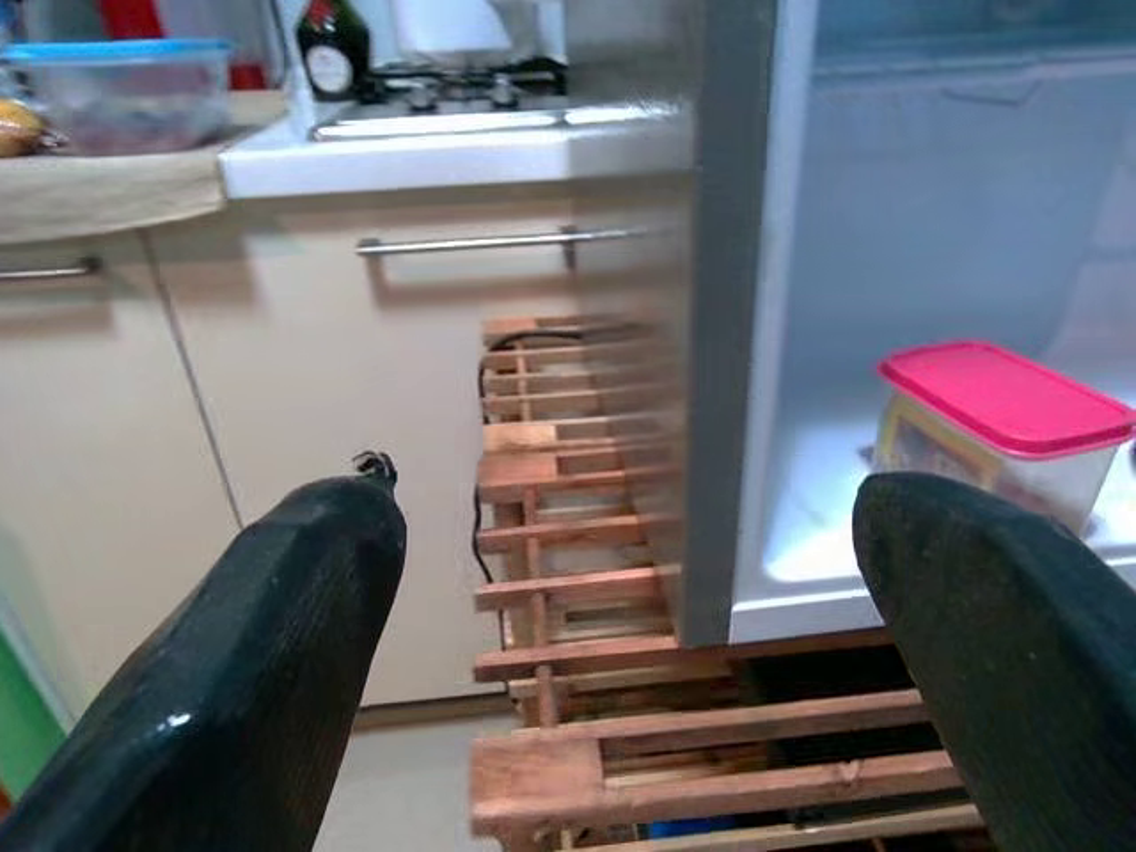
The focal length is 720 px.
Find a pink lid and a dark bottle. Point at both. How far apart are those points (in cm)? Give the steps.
Pink lid: at (1032, 412), depth ≈ 29.0 cm
Dark bottle: at (332, 36), depth ≈ 93.2 cm
Difference in the image plane ≈ 71.1 cm
Depth difference = 93.2 − 29.0 = 64.2 cm
Straight-line distance = √(difference in the image plane² + depth difference²) = √(71.1² + 64.2²) = 95.8 cm
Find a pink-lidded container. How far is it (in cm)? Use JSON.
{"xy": [980, 416], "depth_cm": 29.1}
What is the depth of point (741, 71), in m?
0.209
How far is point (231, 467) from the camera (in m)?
0.756
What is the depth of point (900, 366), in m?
0.337
